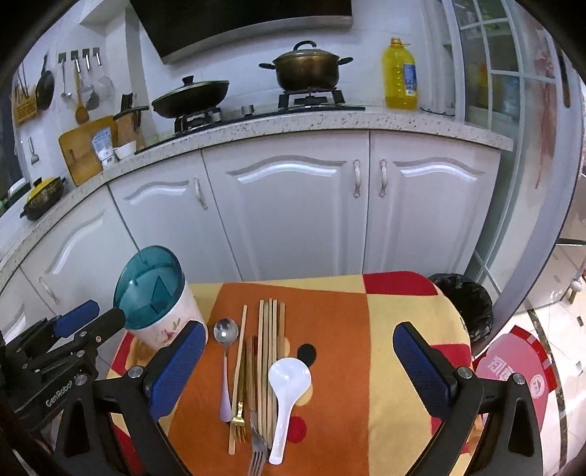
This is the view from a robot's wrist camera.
<question>I'd like the distance from the camera to pixel (174, 244). Measure in centimetres. Reply in plain English.</question>
<answer>Roughly 75.9 centimetres from the viewpoint.</answer>
<question>Say the depth of the silver fork near (256, 450). Measure in centimetres. Reply in plain English.</question>
<answer>About 19.0 centimetres from the camera.</answer>
<question>depth of the metal spoon near (226, 352)
Measure in centimetres. Reply in plain English.</question>
<answer>Depth: 30.5 centimetres.</answer>
<question>What's the camera's distance to the gold fork near (240, 421) in centimetres? Reply in plain English.</question>
<answer>Approximately 22.1 centimetres.</answer>
